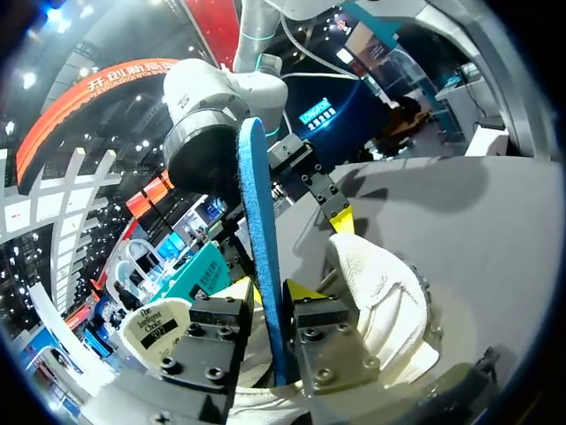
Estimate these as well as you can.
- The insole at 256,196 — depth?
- From the viewpoint of this photo, the insole at 256,196 is 7.7cm away.
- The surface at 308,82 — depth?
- From the viewpoint of this photo, the surface at 308,82 is 200.4cm away.
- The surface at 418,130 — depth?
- From the viewpoint of this photo, the surface at 418,130 is 229.7cm away.
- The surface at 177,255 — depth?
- From the viewpoint of this photo, the surface at 177,255 is 540.4cm away.
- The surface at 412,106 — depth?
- From the viewpoint of this photo, the surface at 412,106 is 264.9cm away.
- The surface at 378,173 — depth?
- From the viewpoint of this photo, the surface at 378,173 is 43.8cm away.
